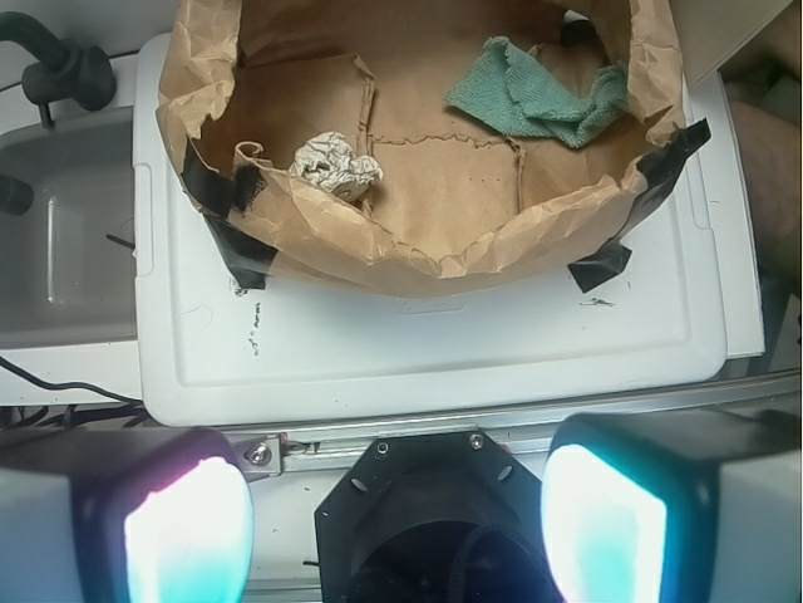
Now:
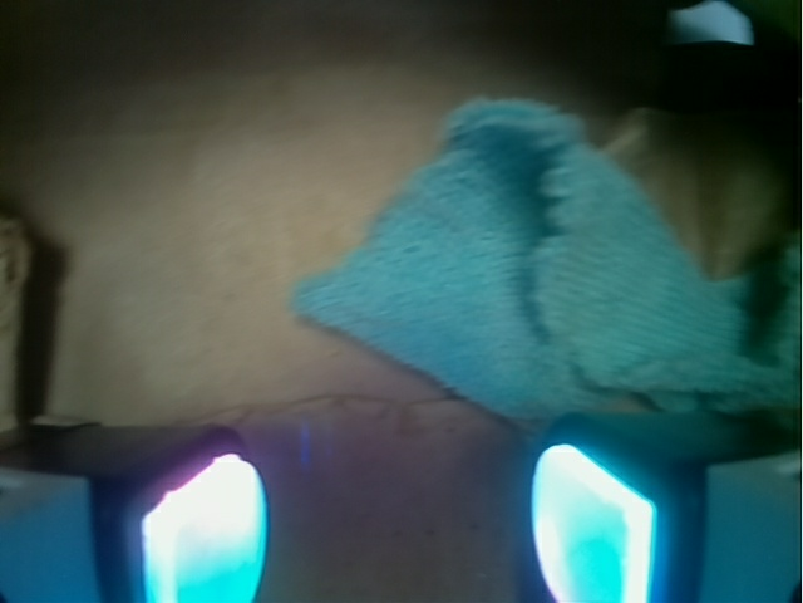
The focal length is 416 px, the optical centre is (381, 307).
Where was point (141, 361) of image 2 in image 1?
[398, 119]
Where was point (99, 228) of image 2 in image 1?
[388, 83]
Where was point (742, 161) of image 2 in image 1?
[586, 58]
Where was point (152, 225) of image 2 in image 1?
[403, 83]
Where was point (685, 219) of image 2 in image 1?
[568, 79]
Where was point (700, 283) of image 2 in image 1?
[567, 93]
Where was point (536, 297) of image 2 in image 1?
[508, 89]
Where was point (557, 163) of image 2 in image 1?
[506, 48]
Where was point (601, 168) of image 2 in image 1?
[521, 54]
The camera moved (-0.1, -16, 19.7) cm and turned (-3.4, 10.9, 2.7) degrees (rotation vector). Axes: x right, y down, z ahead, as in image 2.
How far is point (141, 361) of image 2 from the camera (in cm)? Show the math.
Match in image 1: (398, 119)
Lens distortion: small
Without the rotation = (398, 119) rotated by (3.4, -10.9, -2.7) degrees = (308, 87)
Disparity in y = 87 - 361 = -274 px
Pixels from centre = 87 - 307 = -220 px
Depth = (focal length * move down - pixels from centre * move ahead) / disparity = (416 * (-16) - (-220) * 19.7) / (-274) = (-6656 - (-4334)) / (-274) = -2322 / (-274) = 8.5 cm
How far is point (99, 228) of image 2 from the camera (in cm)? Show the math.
Match in image 1: (388, 83)
Lens distortion: too large to triangulate
Depth by eye: about 8.0 cm
